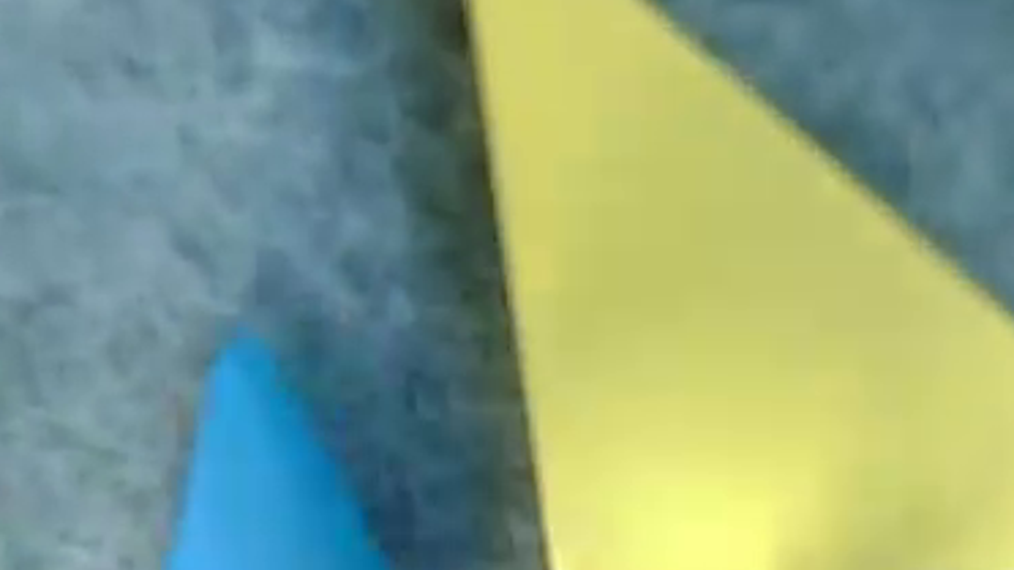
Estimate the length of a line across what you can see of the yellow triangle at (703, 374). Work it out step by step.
Actual size ~ 4.3 cm
Endpoints: (547, 555), (865, 188)
Size in pixels = sqrt((865 - 547)**2 + (555 - 188)**2) = 486 px
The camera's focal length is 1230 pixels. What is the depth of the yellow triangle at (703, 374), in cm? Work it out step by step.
Depth = focal length * actual size / size in pixels = 1230 * 4.3 / 486 = 10.9 cm
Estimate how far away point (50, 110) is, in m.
0.106
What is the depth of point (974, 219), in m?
0.116
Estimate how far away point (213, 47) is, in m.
0.105
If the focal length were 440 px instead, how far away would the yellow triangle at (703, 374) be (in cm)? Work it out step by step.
Depth = focal length * actual size / size in pixels = 440 * 4.3 / 486 = 3.9 cm
